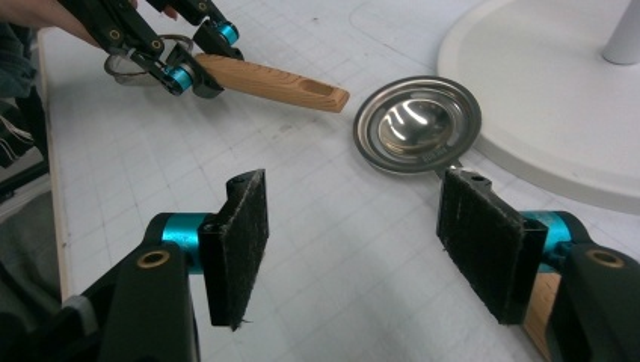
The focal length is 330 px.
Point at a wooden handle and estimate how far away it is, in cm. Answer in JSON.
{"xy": [260, 80], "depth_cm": 21.1}
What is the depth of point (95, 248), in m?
0.205
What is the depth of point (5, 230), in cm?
33.4
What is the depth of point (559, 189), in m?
0.161
